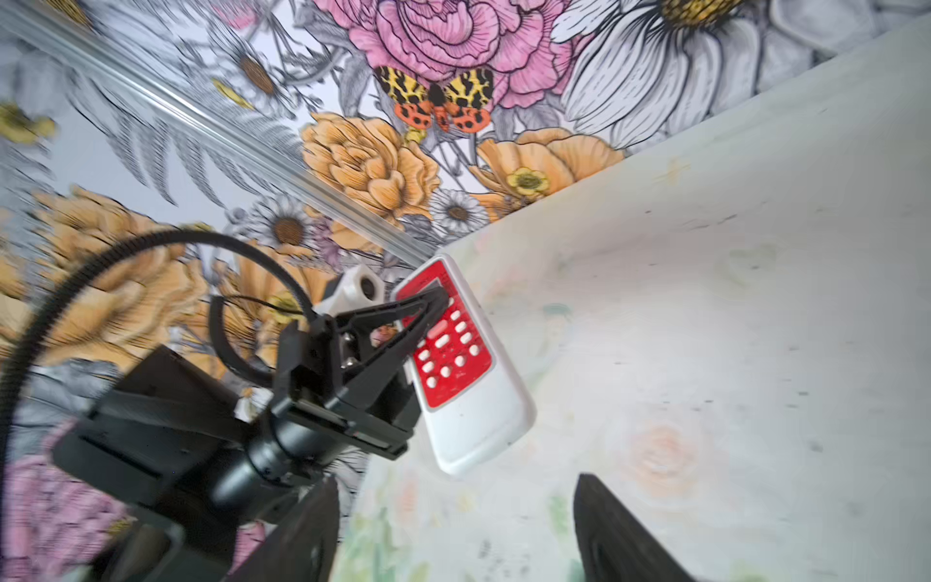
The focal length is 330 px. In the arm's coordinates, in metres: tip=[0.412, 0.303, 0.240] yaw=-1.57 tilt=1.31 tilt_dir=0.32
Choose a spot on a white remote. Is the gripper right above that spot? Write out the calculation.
White remote: at (476, 403)
Going straight down, the gripper lands at: (728, 549)
Gap right in the image ~ -0.027 m
Gap up in the image ~ 0.047 m
Image right, in the arm's axes = (cos(yaw), sin(yaw)) = (cos(-1.57), sin(-1.57)) = (0.001, -1.000)
Image up, in the arm's axes = (-sin(yaw), cos(yaw)) = (1.000, 0.001)
Move = gap right * image right + gap up * image up = -0.027 * (0.001, -1.000) + 0.047 * (1.000, 0.001) = (0.047, 0.027) m
Target = tip + move = (0.412, 0.303) + (0.047, 0.027) = (0.459, 0.330) m
Distance to move = sqrt(0.047**2 + 0.027**2) = 0.054 m
Lined up (within 0.02 m)? 0.054 >= 0.02, so no
